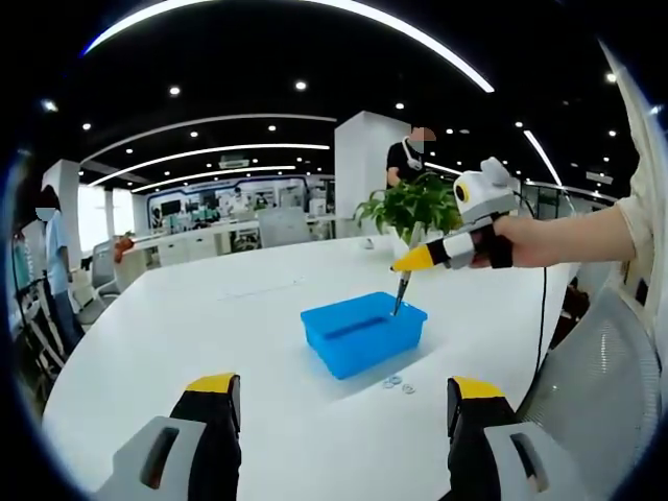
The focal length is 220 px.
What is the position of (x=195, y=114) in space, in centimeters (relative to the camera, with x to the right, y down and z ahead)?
(-238.1, -248.1, 217.6)

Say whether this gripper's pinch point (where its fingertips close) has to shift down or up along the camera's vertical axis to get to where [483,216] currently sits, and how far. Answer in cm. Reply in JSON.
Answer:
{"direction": "up", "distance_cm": 12.3}

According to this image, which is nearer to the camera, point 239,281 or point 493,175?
point 493,175

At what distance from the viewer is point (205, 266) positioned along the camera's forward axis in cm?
80.3

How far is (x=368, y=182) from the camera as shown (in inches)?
117.97

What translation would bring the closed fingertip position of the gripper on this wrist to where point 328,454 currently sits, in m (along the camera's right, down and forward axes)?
(-0.022, 0.119, 0.044)

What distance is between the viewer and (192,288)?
1.869 feet

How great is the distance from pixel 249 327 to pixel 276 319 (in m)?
0.06

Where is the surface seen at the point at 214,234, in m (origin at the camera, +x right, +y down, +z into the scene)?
(-1.561, -0.441, 2.242)

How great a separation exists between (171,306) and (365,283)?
545 millimetres

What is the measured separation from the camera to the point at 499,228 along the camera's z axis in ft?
0.68

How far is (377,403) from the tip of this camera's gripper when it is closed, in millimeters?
150

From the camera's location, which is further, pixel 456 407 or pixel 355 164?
pixel 355 164

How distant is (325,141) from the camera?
4513mm

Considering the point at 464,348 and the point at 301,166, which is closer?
the point at 464,348

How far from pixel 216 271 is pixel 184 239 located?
6.407 feet

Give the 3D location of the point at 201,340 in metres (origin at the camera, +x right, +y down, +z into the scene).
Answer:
(-0.267, 0.128, 0.329)

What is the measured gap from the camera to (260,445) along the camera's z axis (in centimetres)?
16.2

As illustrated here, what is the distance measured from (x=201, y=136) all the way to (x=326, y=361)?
15.735 ft

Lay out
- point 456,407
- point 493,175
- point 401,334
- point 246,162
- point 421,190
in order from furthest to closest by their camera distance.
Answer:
point 246,162 > point 421,190 > point 401,334 > point 493,175 > point 456,407

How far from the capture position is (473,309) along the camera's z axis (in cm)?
42.9

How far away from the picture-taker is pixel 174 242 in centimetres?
197.7

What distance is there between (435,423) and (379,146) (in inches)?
134.66

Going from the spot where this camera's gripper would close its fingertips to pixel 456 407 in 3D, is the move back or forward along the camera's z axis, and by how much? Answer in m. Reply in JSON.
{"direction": "back", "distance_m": 0.042}

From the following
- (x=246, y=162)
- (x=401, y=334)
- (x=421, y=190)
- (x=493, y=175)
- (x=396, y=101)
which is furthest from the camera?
(x=246, y=162)

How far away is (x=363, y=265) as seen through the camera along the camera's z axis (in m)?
0.77

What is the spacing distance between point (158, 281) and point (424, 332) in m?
0.91
